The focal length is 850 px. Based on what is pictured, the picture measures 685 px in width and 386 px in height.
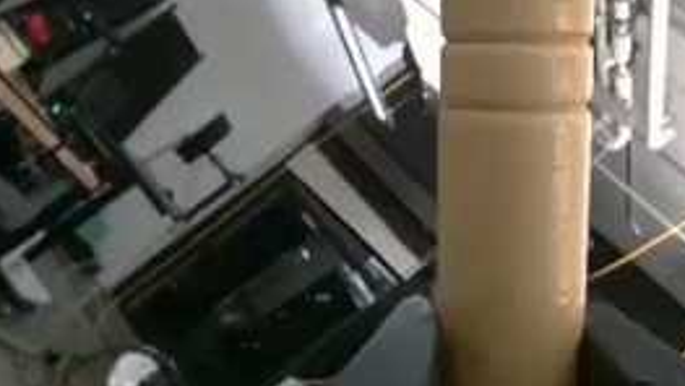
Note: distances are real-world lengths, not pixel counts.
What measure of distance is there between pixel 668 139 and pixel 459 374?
3.691 m

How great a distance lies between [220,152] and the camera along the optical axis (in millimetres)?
5212

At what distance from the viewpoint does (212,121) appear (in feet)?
16.803

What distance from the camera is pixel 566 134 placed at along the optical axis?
3.59 inches

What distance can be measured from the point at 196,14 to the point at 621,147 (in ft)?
8.114

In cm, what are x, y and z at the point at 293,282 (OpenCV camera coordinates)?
(-27.3, 53.1, 503.3)

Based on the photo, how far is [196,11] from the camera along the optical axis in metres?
4.836

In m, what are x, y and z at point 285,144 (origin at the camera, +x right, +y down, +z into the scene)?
(-0.335, -0.297, 5.310)

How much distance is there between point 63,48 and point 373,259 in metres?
2.041

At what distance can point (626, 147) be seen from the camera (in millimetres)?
3739

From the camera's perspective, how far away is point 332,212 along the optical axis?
512.4cm

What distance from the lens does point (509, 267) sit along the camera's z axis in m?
0.092

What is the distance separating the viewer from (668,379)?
0.078 metres

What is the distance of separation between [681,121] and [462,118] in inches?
140.00

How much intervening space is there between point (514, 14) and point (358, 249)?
4.923 meters

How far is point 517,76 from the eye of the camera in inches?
3.53

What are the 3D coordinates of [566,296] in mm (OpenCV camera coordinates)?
(26, 12, 93)
